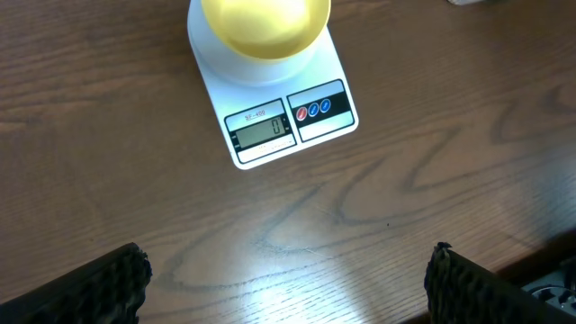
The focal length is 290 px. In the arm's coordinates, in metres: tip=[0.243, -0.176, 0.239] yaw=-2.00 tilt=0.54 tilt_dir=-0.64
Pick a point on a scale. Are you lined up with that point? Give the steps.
Scale: at (283, 103)
Where the gripper would land: (261, 206)
Error right in the image ≈ 0.021 m
Error up in the image ≈ 0.117 m
Image right, in the arm's axes = (cos(yaw), sin(yaw)) = (cos(-2.00), sin(-2.00)) = (-0.416, -0.909)
Image up, in the arm's axes = (-sin(yaw), cos(yaw)) = (0.909, -0.416)
Move = error right × image right + error up × image up = 0.021 × (-0.416, -0.909) + 0.117 × (0.909, -0.416) = (0.098, -0.068) m
Target = tip + move = (0.243, -0.176) + (0.098, -0.068) = (0.341, -0.244) m
Length of the move = √(0.098² + (-0.068)²) = 0.119 m
Lined up (within 0.02 m)? 0.119 ≥ 0.02, so no
